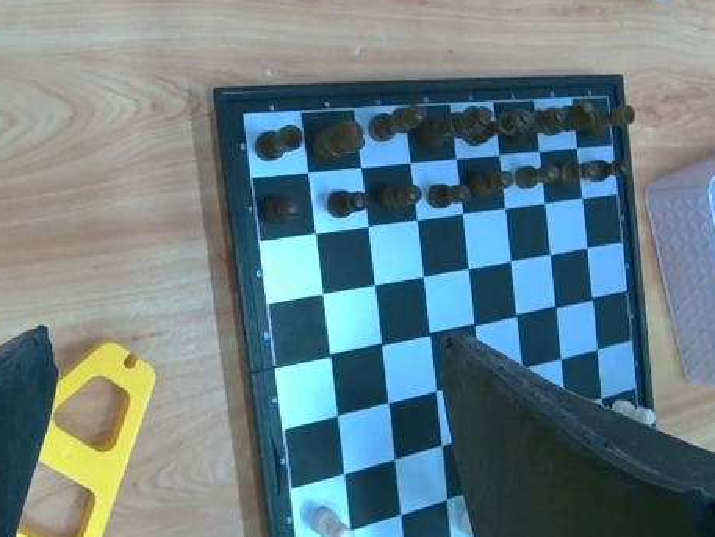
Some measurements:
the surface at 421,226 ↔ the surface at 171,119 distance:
0.166 m
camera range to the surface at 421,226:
0.432 m
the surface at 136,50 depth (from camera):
0.359 m
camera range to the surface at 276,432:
0.382 m
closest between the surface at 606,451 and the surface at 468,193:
the surface at 606,451
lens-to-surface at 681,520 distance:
0.074 m
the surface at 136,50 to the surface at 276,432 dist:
0.228 m
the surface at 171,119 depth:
0.370 m
